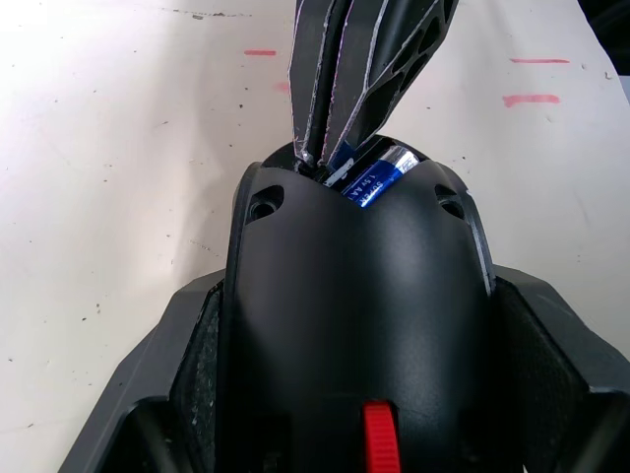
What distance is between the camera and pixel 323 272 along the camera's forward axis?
0.079 meters

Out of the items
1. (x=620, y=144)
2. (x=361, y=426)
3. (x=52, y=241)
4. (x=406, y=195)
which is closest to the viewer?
(x=361, y=426)

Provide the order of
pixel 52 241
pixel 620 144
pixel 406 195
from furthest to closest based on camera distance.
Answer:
pixel 620 144 > pixel 52 241 > pixel 406 195

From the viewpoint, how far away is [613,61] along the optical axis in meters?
0.149

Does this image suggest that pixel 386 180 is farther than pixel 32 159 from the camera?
No

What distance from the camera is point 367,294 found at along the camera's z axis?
0.078 m

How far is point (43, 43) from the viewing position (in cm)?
14.2

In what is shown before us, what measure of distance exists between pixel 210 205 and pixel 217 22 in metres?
0.083

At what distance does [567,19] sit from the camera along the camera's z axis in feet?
0.525

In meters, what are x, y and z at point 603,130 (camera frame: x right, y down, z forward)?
(0.104, -0.038, 0.136)

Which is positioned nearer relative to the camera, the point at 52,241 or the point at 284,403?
the point at 284,403

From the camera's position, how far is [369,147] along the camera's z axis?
9.6cm

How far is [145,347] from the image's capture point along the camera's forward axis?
66 millimetres

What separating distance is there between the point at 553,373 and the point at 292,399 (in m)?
0.045

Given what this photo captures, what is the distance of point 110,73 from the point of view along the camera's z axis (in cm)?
13.7

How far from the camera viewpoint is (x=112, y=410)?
0.185ft

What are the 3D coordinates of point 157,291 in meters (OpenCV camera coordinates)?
(-0.043, 0.015, 0.105)

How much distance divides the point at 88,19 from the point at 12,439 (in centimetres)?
14.7

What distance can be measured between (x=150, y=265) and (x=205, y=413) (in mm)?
54

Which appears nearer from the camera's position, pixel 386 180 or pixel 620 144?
pixel 386 180

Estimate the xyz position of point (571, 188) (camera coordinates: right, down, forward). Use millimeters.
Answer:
(85, -16, 125)

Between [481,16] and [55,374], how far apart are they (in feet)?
0.645
